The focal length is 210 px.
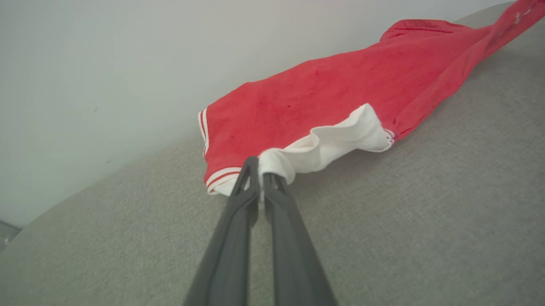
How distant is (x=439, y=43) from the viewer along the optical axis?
279 millimetres

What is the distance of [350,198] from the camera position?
18.1 cm

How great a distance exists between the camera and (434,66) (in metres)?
0.27

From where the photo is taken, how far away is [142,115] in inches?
17.01

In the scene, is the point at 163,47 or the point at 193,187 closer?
the point at 193,187

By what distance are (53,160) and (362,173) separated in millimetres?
598

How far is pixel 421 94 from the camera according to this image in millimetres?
244

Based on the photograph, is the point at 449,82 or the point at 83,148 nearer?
the point at 449,82

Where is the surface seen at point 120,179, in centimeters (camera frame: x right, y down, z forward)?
(-21.5, 4.6, 29.1)

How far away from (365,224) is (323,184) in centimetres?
4.9

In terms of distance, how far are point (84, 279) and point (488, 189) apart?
363mm

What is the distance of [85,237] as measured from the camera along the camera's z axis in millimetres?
226

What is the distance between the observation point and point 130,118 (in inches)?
16.82

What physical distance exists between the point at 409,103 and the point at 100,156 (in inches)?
23.12

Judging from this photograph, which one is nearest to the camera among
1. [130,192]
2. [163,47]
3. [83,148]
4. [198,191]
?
[198,191]

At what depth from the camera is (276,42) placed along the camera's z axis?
43.1cm

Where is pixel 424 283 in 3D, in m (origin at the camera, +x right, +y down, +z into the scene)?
(0.098, 0.088, 0.129)

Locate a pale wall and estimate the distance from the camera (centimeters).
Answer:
(106,63), 35.6 centimeters

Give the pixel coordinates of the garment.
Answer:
[323,94]
